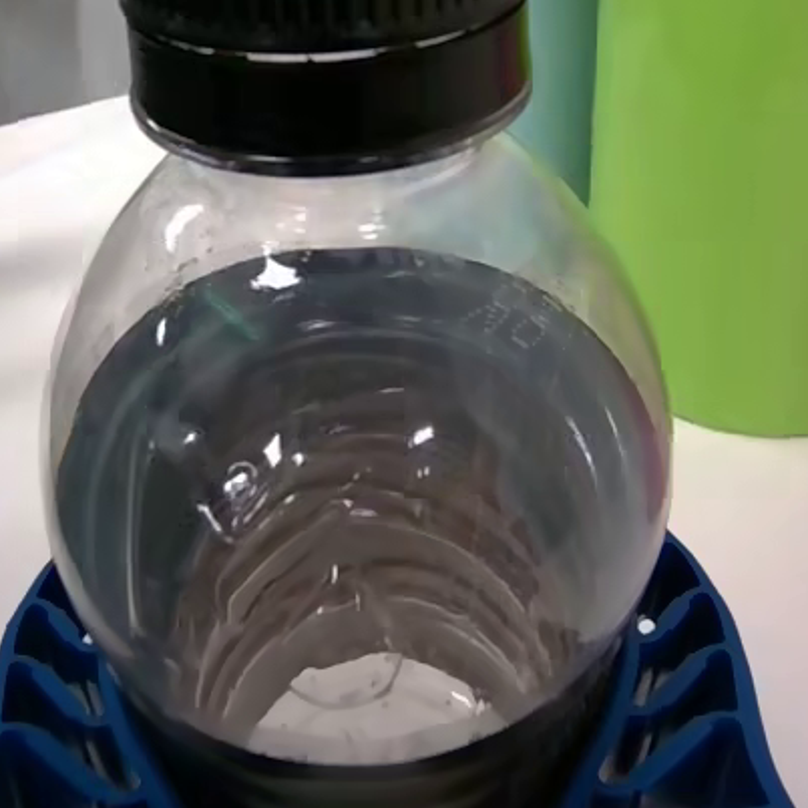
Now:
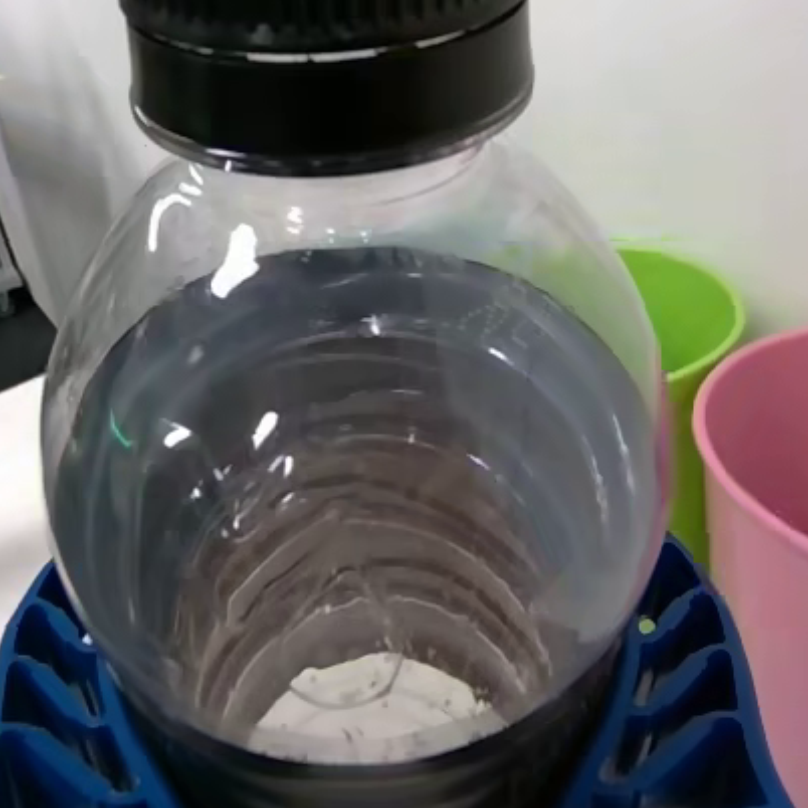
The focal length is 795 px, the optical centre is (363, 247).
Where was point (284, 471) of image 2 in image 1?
moved
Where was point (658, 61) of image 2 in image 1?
out of view
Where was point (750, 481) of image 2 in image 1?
out of view
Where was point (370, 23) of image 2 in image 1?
moved
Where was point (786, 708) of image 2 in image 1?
out of view
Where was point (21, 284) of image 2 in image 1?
out of view
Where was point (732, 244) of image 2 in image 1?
out of view
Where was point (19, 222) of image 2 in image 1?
out of view
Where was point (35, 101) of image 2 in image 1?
out of view
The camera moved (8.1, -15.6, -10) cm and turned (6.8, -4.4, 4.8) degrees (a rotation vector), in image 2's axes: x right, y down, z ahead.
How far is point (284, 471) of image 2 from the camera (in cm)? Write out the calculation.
Same point in image 1: it moved, so can't triangulate
Depth ~ 7.5 cm
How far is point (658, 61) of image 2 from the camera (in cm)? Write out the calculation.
Same point in image 1: out of view, so can't triangulate
Depth ~ 42.9 cm
